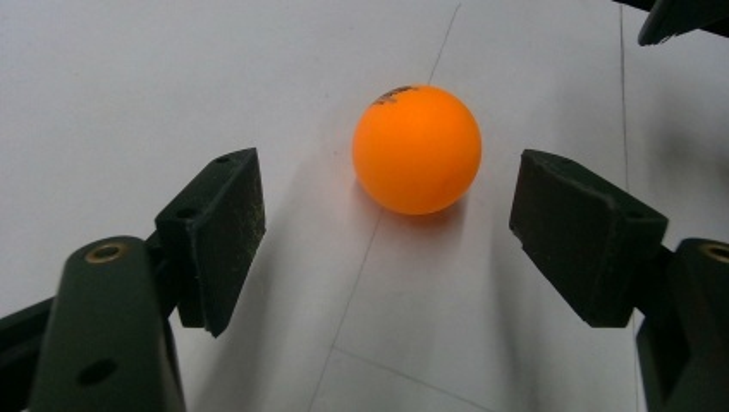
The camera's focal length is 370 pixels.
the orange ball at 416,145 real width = 4 cm
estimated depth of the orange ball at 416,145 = 10 cm
